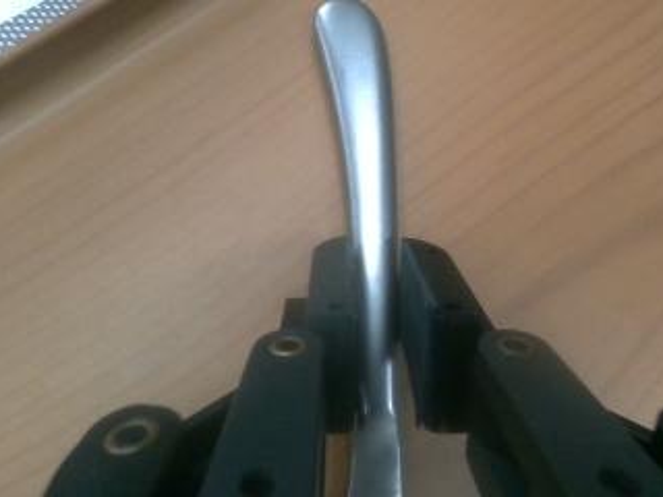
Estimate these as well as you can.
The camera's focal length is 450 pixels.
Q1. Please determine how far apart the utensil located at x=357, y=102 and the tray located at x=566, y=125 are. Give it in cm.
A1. approx. 6.7 cm

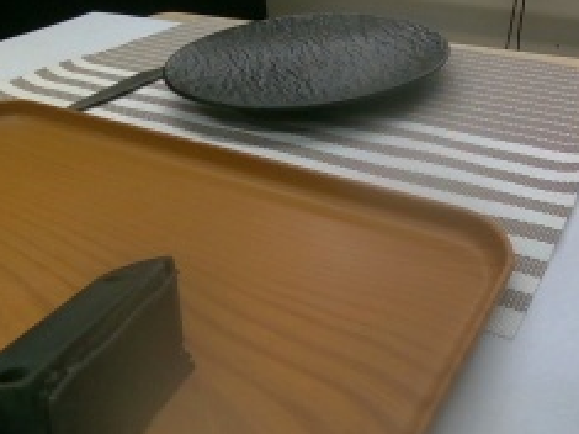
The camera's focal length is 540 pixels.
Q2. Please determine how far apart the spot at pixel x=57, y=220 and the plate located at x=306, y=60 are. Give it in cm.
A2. approx. 22.5 cm

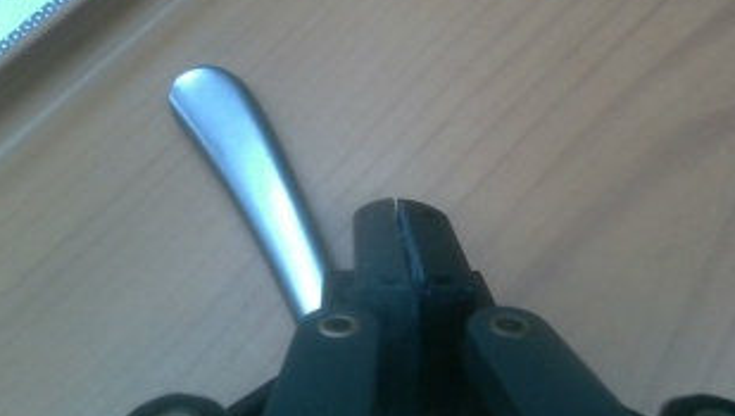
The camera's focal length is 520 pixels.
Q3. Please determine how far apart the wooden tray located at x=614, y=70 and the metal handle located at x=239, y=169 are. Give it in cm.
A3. approx. 9.8 cm

